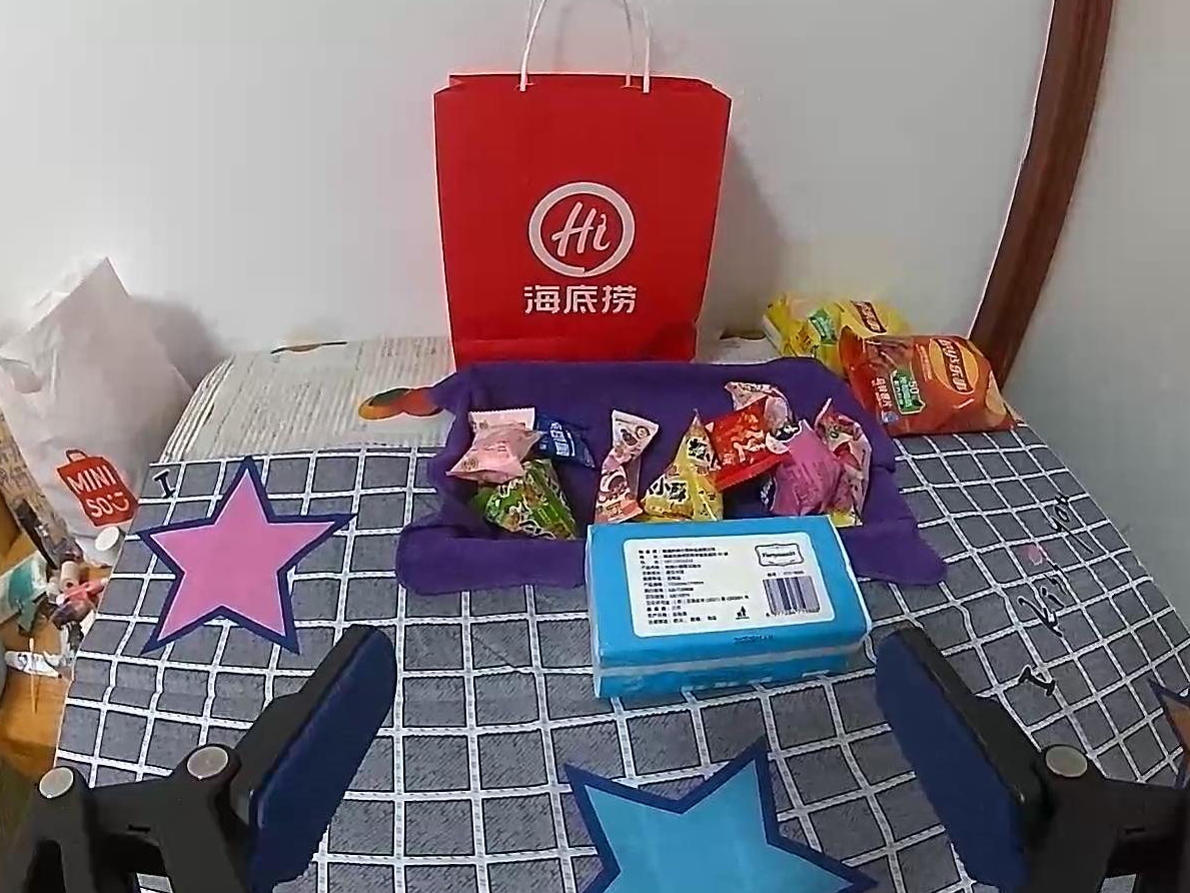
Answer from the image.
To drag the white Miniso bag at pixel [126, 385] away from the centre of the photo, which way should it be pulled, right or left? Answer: left
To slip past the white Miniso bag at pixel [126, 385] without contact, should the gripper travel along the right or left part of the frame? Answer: right
